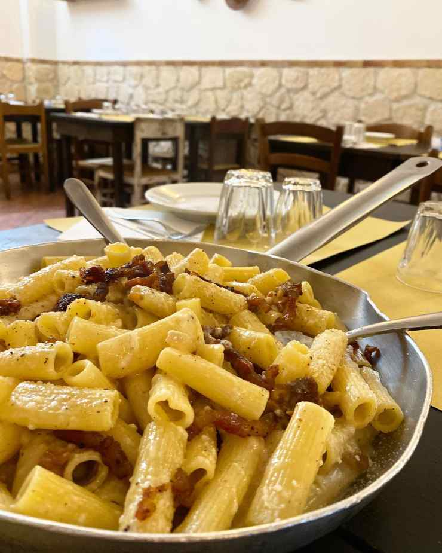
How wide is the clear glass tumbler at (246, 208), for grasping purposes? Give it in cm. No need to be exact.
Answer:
About 8 cm.
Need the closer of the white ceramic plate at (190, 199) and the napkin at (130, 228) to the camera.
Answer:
The napkin.
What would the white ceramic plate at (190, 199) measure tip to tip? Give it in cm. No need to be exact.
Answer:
About 17 cm.
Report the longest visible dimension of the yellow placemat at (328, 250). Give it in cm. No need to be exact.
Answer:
About 44 cm.
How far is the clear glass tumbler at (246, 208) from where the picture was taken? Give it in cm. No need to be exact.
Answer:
About 89 cm.
